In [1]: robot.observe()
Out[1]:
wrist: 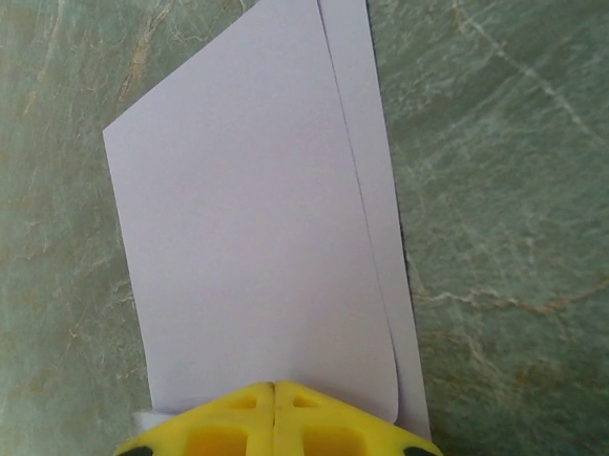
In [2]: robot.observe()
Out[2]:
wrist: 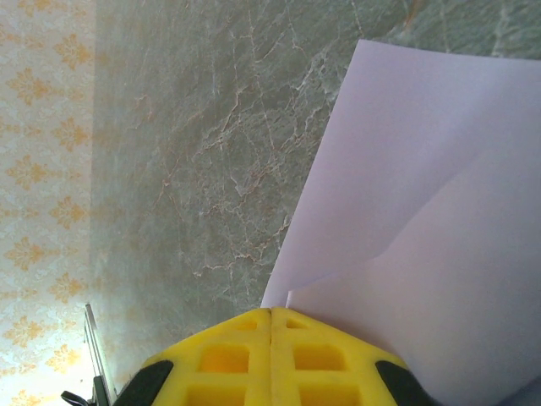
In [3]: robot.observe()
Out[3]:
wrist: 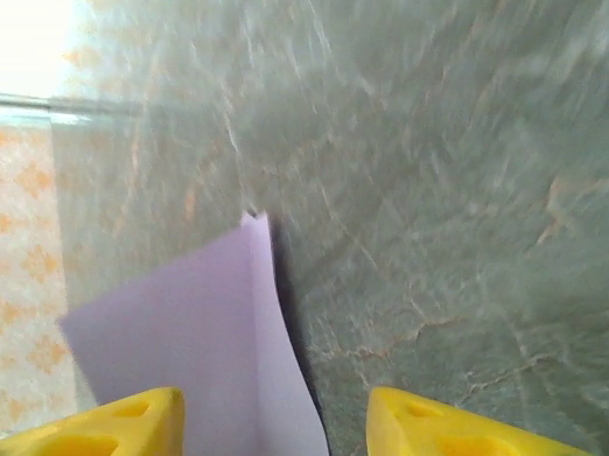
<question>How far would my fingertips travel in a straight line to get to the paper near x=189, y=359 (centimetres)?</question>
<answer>~8.0 cm</answer>
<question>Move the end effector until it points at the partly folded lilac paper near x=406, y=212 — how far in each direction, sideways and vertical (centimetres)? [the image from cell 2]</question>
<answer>2.8 cm right and 3.9 cm up</answer>
